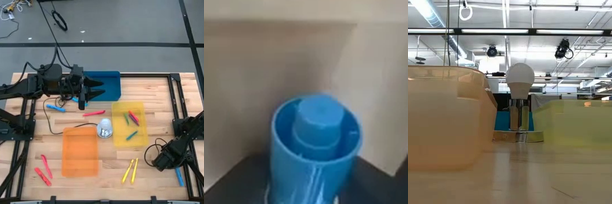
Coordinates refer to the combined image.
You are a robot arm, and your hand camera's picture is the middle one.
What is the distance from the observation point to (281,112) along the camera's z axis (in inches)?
3.58

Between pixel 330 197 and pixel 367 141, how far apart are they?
0.085 ft

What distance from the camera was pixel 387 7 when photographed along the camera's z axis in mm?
88

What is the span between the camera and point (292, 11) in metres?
0.079

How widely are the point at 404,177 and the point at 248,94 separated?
0.064 m

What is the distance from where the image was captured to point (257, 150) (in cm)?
10.3

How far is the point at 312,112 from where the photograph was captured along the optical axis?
8.8 cm

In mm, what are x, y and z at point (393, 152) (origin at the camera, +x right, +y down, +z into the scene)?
(24, 14, 126)

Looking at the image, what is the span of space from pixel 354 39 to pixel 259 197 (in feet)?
0.120

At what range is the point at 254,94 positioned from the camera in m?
0.090

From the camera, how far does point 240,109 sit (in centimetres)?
9.1

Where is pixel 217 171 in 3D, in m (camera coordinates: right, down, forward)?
(-0.021, 0.016, 0.102)

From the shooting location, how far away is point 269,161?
10.1cm

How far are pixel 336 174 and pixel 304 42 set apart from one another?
0.027m
